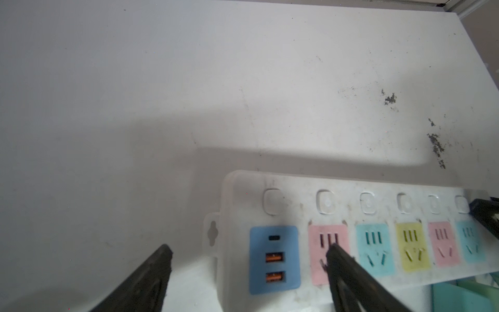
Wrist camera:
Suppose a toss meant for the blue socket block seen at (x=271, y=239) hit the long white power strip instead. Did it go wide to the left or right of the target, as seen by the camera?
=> Right.
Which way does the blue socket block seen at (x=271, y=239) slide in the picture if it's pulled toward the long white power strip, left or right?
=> Right.
